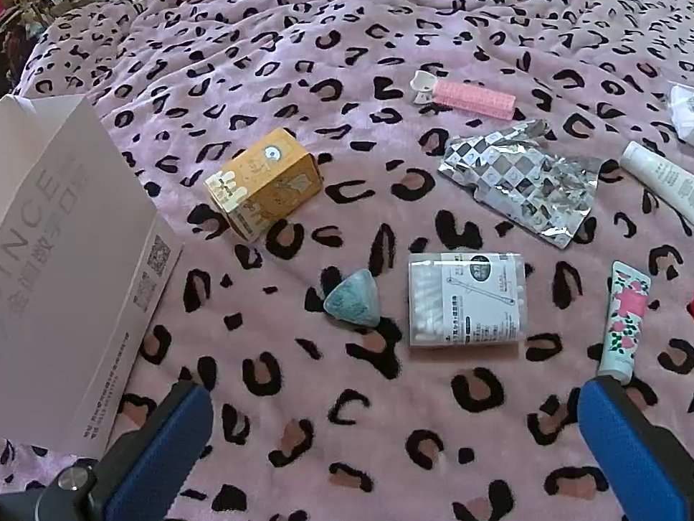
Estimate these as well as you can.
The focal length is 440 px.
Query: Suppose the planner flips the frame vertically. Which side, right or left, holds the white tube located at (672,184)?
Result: Right.
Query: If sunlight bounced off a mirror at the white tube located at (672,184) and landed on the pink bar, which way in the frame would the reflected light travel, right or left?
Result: Left.
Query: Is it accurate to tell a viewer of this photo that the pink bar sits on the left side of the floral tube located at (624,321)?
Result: Yes.
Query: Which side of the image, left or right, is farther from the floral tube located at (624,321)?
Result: Left.
